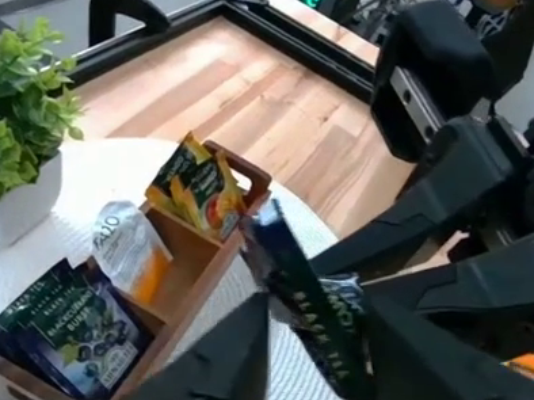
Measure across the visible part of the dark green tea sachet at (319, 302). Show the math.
Real span ≈ 2.1 cm
Edges: (290, 326), (352, 277)
Span in pixels = sqrt((352 - 290)^2 + (326 - 277)^2) = 79 px
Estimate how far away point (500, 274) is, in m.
0.13
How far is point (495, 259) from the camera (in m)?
0.13
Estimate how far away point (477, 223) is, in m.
0.15
